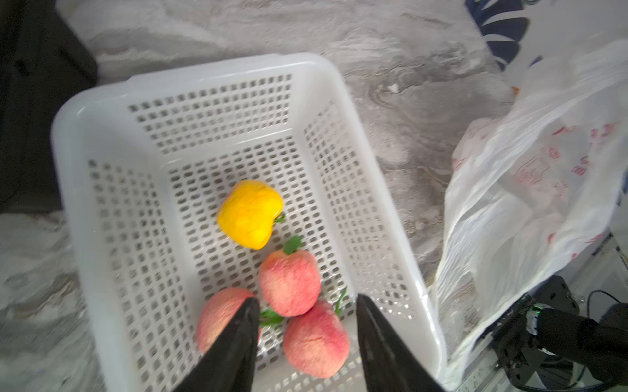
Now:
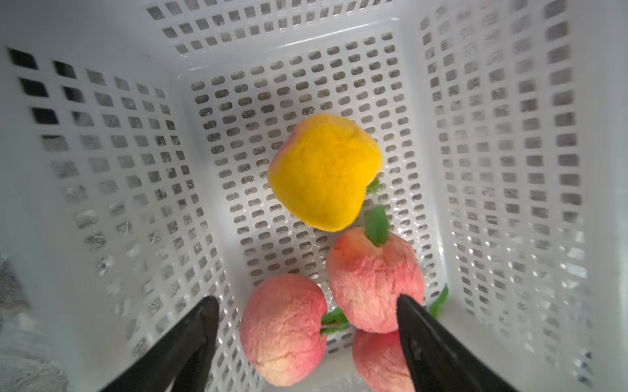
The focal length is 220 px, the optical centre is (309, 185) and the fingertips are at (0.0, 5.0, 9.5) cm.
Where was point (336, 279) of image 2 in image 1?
[262, 279]
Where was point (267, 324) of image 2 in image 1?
[214, 313]
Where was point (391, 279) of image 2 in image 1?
[292, 269]
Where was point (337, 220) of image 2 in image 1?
[256, 236]
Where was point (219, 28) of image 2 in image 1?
[189, 140]
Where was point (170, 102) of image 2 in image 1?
[155, 180]
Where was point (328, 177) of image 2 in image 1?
[248, 211]
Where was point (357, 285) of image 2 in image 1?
[273, 277]
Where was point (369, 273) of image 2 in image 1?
[279, 268]
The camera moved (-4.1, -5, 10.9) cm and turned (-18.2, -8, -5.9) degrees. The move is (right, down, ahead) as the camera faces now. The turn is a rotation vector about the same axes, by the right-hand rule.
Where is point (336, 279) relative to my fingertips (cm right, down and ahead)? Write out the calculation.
Same point in image 1: (262, 279)
Lens distortion: small
With the camera's turn undone = (262, 279) rotated by (18.2, 8, 5.9) degrees = (291, 200)
Shift in y = 200 − 279 = -79 px
Pixels from centre = 200 − 185 = 15 px
Depth = (focal length × move down − pixels from centre × move ahead) ÷ shift = (220 × (-5) − 15 × 10.9) ÷ (-79) = (-1100 − 163.5) ÷ (-79) = -1263.5 ÷ (-79) = 16.0 cm
Right of the camera ≈ 1.9 cm
Down from the camera ≈ 6.4 cm
From the fingertips = (right, down, depth) − fingertips = (1.9, 6.4, 16.0) − (0.0, 5.0, 9.5) = (1.9, 1.4, 6.5) cm
Between the fingers? no
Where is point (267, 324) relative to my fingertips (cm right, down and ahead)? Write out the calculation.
Same point in image 1: (214, 313)
Lens distortion: small
With the camera's turn undone = (214, 313) rotated by (18.2, 8, 5.9) degrees = (249, 221)
Shift in y = 221 − 324 = -103 px
Pixels from centre = 221 − 185 = 36 px
Depth = (focal length × move down − pixels from centre × move ahead) ÷ shift = (220 × (-5) − 36 × 10.9) ÷ (-103) = (-1100 − 392.4) ÷ (-103) = -1492.4 ÷ (-103) = 14.5 cm
Right of the camera ≈ -2.8 cm
Down from the camera ≈ 8.6 cm
From the fingertips = (right, down, depth) − fingertips = (-2.8, 8.6, 14.5) − (0.0, 5.0, 9.5) = (-2.8, 3.6, 5.0) cm
Between the fingers? no
